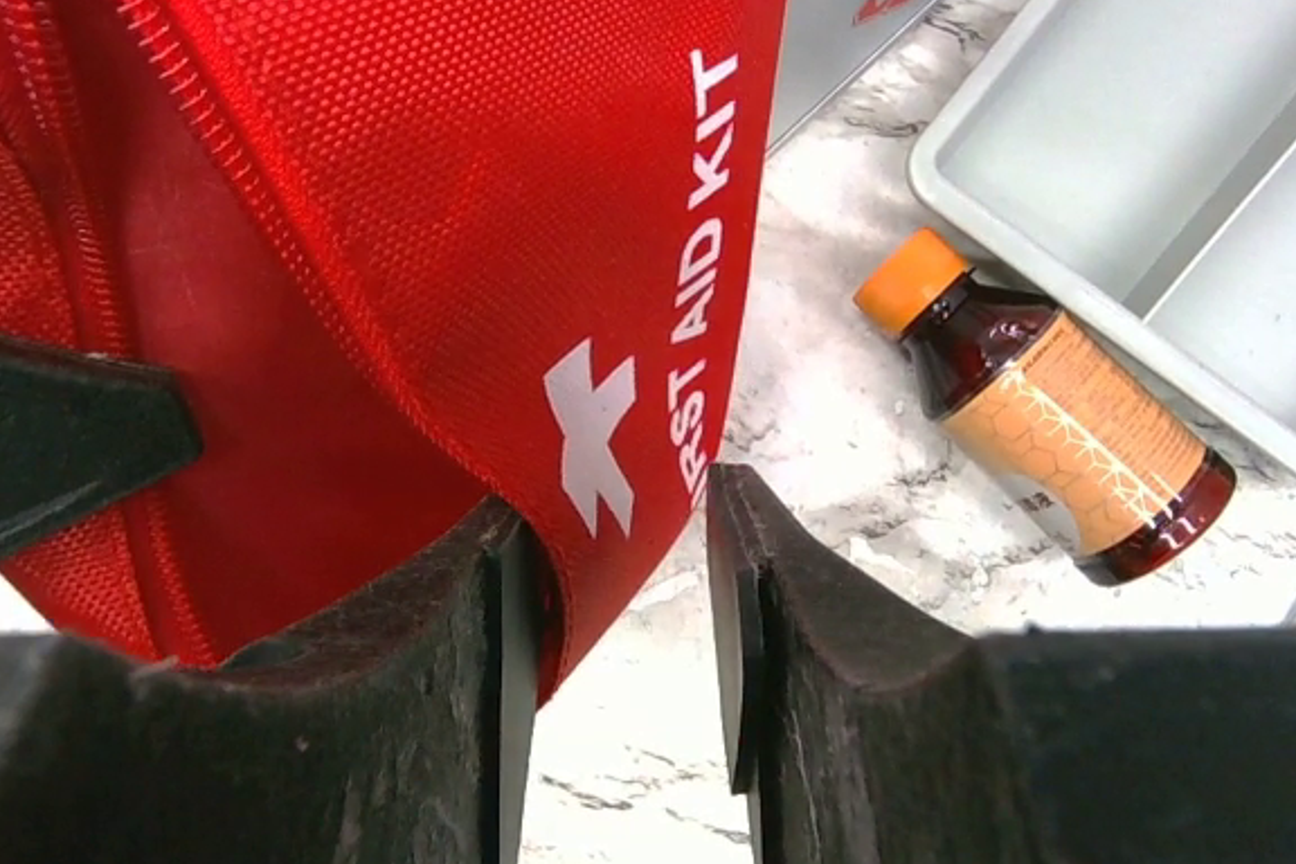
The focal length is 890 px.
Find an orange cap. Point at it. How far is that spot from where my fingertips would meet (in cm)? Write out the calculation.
Where the fingertips would meet: pixel (629, 480), depth: about 14.9 cm
Orange cap: pixel (914, 277), depth: about 22.5 cm
Forward = object depth - fingertip depth = 22.5 - 14.9 = 7.6 cm
Right of the fingertips: about 6.9 cm
Down from the fingertips: about -4.2 cm
Straight-line distance = sqrt(forward^2 + right^2 + down^2) = sqrt(7.6^2 + 6.9^2 + (-4.2)^2) = 11.1 cm
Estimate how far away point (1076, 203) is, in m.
0.248
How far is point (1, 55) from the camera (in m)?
0.091
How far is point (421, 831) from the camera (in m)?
0.066
